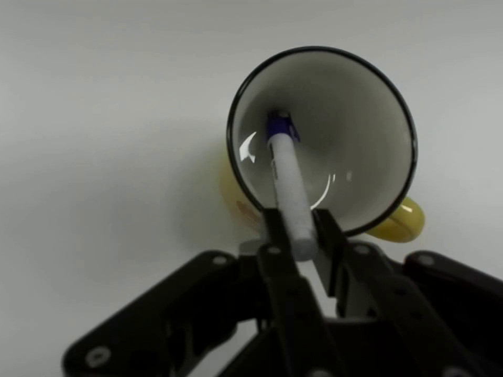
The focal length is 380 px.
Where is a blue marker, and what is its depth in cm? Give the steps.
Pixel: (291, 181)
Opposite edges: (274, 188), (303, 183)
Apparent size = √((303 - 274)² + (188 - 183)²) = 29 px
Actual size ≈ 1.3 cm
Depth = focal length × actual size / apparent size = 380 × 1.3 / 29 = 17.0 cm
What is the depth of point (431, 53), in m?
0.29
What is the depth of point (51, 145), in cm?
24.8
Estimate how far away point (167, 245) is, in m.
0.25
